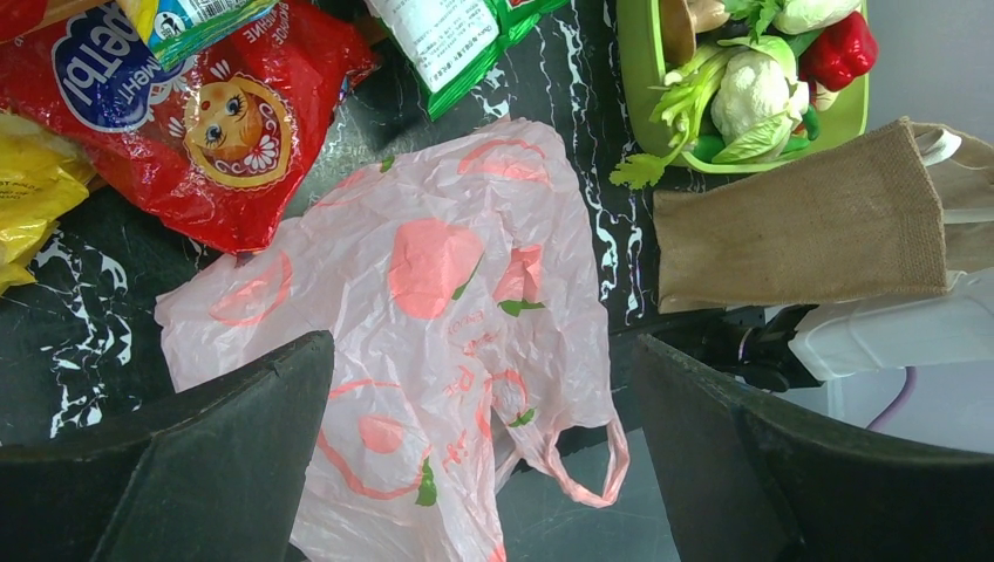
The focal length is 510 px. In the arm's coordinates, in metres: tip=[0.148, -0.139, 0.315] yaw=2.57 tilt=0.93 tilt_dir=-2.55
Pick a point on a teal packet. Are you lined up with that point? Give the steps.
Teal packet: pixel (454, 34)
Going straight down, the gripper lands at: (355, 304)
Offset right in the image ≈ 0.081 m
Offset up in the image ≈ 0.184 m
Image right, in the arm's axes = (cos(yaw), sin(yaw)) = (cos(2.57), sin(2.57)) = (-0.841, 0.541)
Image up, in the arm's axes = (-sin(yaw), cos(yaw)) = (-0.541, -0.841)
Move = offset right × image right + offset up × image up = 0.081 × (-0.841, 0.541) + 0.184 × (-0.541, -0.841) = (-0.168, -0.111) m
New position = tip + move = (0.148, -0.139) + (-0.168, -0.111) = (-0.020, -0.250) m
Length of the move = √((-0.168)² + (-0.111)²) = 0.201 m
Lined up (within 0.02 m)? 0.201 ≥ 0.02, so no
